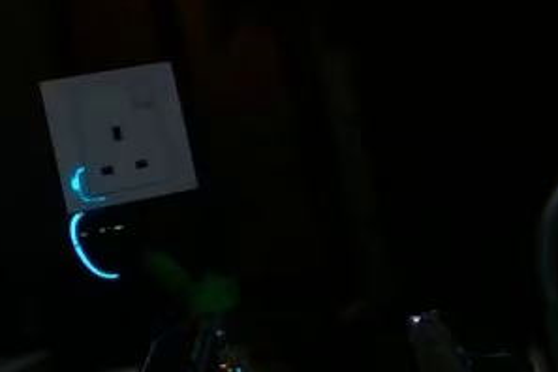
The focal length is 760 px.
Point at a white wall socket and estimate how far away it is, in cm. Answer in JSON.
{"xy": [117, 128], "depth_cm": 48.2}
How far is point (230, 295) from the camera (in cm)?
42.0
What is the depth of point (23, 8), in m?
0.48
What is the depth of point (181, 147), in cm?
48.8
